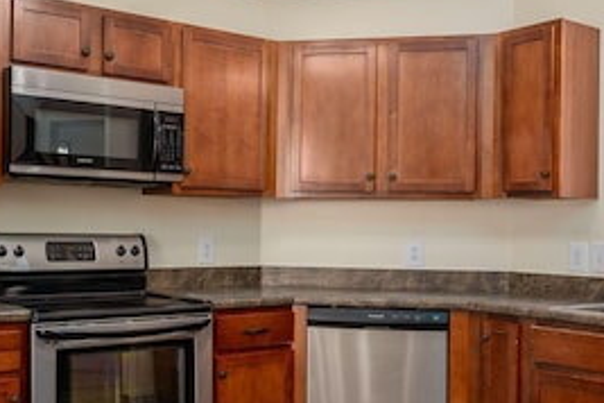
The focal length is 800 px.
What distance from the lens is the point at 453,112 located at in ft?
12.3

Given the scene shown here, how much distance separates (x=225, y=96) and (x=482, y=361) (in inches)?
64.2

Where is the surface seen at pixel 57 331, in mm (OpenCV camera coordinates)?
(-862, 458, 2734)

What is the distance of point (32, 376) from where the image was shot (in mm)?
2682

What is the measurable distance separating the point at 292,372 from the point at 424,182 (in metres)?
1.07

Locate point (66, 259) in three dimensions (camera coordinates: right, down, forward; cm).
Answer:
(-101, 25, 333)

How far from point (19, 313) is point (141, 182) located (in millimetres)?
847

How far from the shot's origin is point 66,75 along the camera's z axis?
10.2ft

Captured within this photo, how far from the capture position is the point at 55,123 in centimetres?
306

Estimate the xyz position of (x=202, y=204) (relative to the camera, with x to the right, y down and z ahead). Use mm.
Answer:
(-494, 19, 3894)

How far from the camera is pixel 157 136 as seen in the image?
3.36 metres

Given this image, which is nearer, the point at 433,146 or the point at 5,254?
the point at 5,254

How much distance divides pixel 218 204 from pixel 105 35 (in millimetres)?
1045

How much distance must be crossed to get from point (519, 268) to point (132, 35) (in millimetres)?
2085

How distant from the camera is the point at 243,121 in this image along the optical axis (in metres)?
3.75

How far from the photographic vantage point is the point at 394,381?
11.2 feet

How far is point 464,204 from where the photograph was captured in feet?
13.1

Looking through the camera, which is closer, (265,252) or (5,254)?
(5,254)

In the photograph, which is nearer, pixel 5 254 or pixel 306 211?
pixel 5 254

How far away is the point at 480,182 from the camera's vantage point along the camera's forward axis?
3714 millimetres

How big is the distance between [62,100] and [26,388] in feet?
3.66
